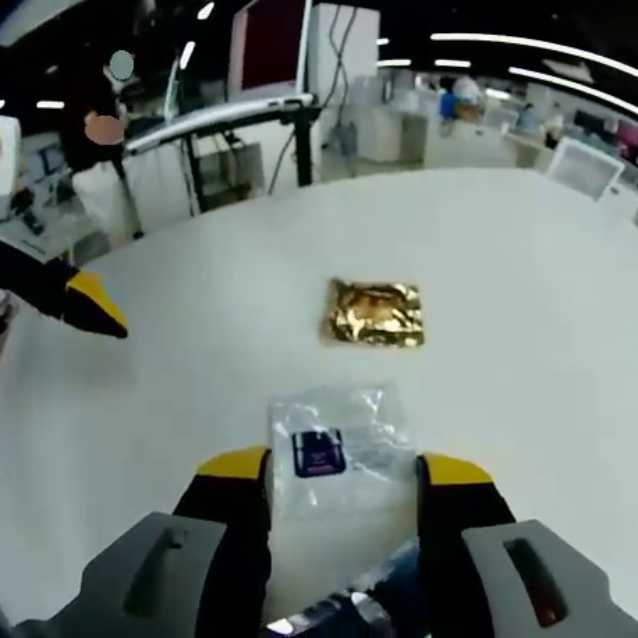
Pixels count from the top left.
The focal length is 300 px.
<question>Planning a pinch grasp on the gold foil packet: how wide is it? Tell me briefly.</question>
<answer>That'd be about 61 millimeters.</answer>
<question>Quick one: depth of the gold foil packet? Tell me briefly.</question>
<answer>Its depth is about 190 millimeters.</answer>
